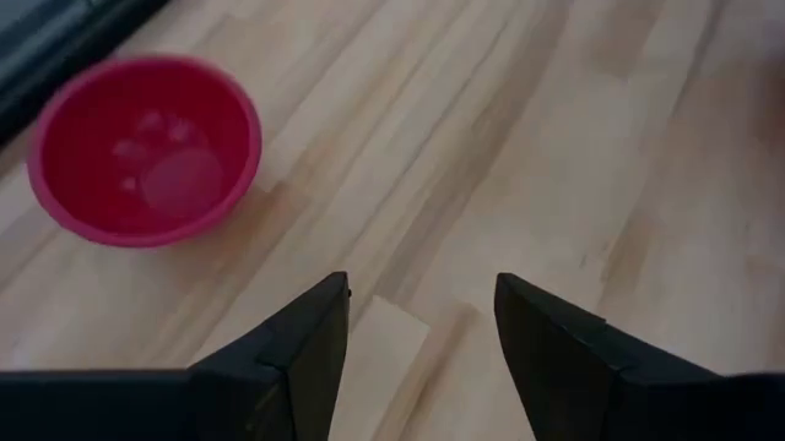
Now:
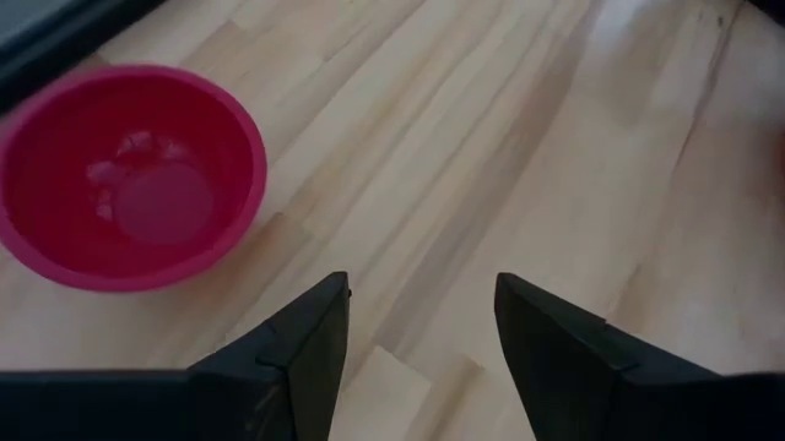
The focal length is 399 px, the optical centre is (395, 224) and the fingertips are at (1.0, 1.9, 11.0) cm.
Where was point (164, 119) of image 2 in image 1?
[175, 100]
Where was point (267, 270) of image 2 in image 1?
[273, 232]
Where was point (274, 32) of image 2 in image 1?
[269, 19]
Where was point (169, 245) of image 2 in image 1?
[185, 212]
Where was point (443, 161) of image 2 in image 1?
[429, 128]
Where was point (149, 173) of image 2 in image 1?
[164, 149]
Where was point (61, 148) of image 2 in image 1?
[90, 129]
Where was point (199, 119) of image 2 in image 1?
[203, 97]
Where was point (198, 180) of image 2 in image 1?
[206, 155]
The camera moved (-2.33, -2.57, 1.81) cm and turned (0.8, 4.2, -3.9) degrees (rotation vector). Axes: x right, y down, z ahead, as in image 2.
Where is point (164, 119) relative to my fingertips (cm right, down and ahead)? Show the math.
Match in image 1: (175, 100)
Lens distortion: small
Corrected for the turn = (175, 100) rotated by (-0.8, -4.2, 3.9) degrees = (146, 85)
Parallax in y = 85 - 119 = -34 px
Pixels from centre = 85 - 224 = -139 px
Depth = (focal length * move down - pixels from centre * move ahead) / parallax = (399 * (-2.57) - (-139) * 1.81) / (-34) = (-1025.43 - (-251.59)) / (-34) = -773.84 / (-34) = 22.8 cm
Right of the camera ~ -13.3 cm
Down from the camera ~ -6.1 cm
Offset = (right, down, depth) - fingertips = (-13.3, -6.1, 22.8) - (1.0, 1.9, 11.0) = (-14.3, -8.0, 11.8) cm
Between the fingers? no
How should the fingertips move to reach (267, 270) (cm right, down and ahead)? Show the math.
Match in image 1: (273, 232)
Lens distortion: small
Corrected for the turn = (273, 232) rotated by (-0.8, -4.2, 3.9) degrees = (240, 228)
Parallax in y = 228 - 270 = -42 px
Pixels from centre = 228 - 224 = 4 px
Depth = (focal length * move down - pixels from centre * move ahead) / parallax = (399 * (-2.57) - 4 * 1.81) / (-42) = (-1025.43 - 7.24) / (-42) = -1032.67 / (-42) = 24.6 cm
Right of the camera = (x - centre x) * depth / focal length = (267 - 395) * 24.6 / 399 = -7.9 cm
Down from the camera = (y - centre y) * depth / focal length = (270 - 224) * 24.6 / 399 = 2.8 cm
Offset = (right, down, depth) - fingertips = (-7.9, 2.8, 24.6) - (1.0, 1.9, 11.0) = (-8.9, 0.9, 13.6) cm
Between the fingers? no
